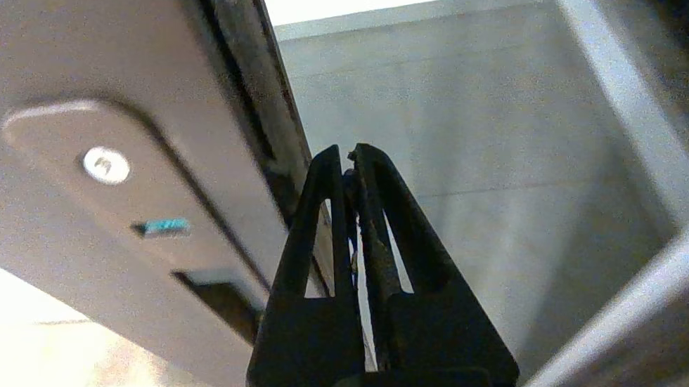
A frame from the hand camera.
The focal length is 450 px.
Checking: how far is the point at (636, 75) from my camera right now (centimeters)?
That's 125.2 cm.
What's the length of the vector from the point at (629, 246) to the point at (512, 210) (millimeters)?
About 278 mm, straight-line.
